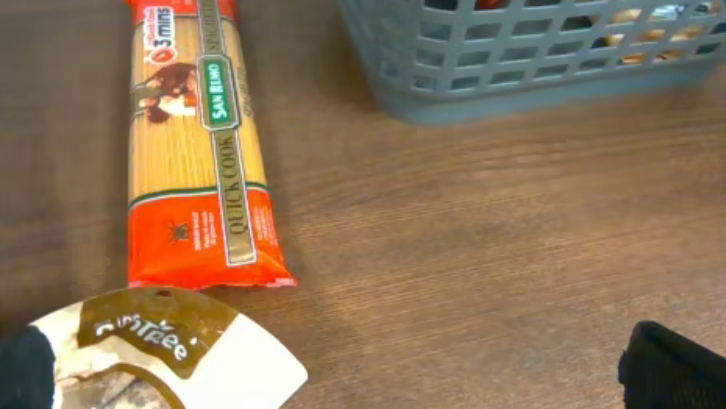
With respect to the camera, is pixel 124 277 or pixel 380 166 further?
pixel 380 166

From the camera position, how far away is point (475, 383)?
0.284 metres

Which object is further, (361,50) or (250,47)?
(250,47)

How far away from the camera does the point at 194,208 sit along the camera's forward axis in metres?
0.299

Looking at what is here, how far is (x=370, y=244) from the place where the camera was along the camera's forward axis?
33.1 centimetres

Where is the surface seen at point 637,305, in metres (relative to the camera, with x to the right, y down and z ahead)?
(0.172, 0.063, 0.318)

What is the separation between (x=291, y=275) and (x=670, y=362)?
23.2 cm

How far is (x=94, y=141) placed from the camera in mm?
364

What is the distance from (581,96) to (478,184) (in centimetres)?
13.9

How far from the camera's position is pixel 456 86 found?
1.208 ft

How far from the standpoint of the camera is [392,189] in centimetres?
35.8

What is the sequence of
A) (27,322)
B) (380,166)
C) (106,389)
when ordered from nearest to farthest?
(106,389), (27,322), (380,166)

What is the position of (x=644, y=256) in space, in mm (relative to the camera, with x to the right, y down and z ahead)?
(189, 35, 340)

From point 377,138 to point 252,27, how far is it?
0.174m

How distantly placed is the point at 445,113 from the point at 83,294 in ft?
0.901

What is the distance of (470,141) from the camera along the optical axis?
1.285ft

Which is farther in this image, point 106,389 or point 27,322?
point 27,322

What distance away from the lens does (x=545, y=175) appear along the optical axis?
0.376m

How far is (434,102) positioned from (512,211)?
99mm

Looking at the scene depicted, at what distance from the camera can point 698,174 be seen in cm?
38.8

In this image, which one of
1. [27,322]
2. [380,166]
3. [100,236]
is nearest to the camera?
[27,322]

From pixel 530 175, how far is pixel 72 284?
1.023ft

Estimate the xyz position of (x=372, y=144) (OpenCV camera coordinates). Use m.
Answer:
(0.007, -0.046, 0.382)
